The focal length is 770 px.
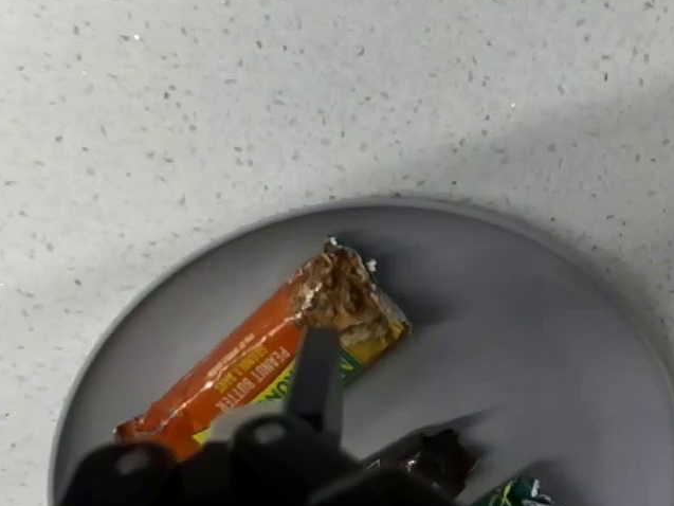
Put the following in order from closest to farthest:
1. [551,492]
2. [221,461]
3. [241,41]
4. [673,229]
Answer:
[221,461] → [241,41] → [673,229] → [551,492]

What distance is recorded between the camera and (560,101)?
0.955 ft

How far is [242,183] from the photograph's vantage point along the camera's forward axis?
0.299 metres

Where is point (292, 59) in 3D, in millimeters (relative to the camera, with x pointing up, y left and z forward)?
(71, 16, 286)

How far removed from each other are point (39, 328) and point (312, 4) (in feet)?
0.539

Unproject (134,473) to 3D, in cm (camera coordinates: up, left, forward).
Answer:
(-2.9, 2.6, 10.4)

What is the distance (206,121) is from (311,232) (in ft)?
0.184

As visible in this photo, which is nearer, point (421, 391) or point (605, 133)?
point (605, 133)

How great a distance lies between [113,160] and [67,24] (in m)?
0.049

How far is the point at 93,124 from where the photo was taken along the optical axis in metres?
0.292

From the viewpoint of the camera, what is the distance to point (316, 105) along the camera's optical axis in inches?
11.46

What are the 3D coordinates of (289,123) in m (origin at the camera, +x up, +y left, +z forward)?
(0.049, 0.017, 0.293)

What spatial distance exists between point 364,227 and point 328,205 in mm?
20

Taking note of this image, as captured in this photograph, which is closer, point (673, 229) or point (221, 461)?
point (221, 461)

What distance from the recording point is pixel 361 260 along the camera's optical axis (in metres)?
0.285

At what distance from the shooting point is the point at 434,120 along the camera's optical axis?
0.293 meters

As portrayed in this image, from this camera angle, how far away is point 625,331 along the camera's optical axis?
1.013 ft

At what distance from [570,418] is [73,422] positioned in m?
0.204

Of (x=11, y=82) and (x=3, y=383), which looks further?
(x=3, y=383)

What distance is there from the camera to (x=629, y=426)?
1.063 feet

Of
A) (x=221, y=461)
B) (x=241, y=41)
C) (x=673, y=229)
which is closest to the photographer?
(x=221, y=461)

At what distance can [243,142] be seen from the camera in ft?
0.967

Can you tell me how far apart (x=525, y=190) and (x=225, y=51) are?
12.5cm
